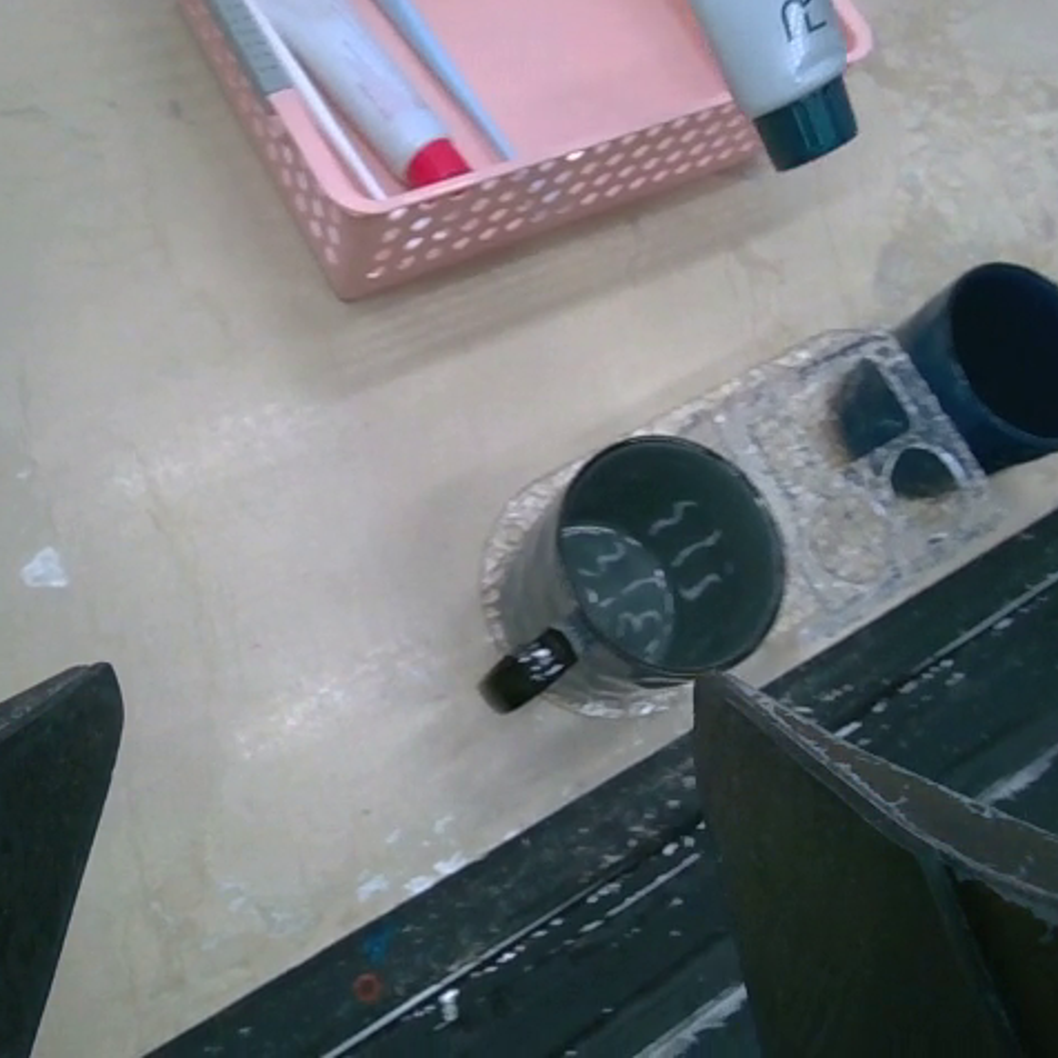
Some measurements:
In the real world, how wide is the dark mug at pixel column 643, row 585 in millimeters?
105
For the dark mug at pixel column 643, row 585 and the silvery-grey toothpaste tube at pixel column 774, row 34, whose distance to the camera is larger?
dark mug
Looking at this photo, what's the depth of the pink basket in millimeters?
527
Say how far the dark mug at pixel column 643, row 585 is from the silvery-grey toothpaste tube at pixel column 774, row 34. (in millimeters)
223
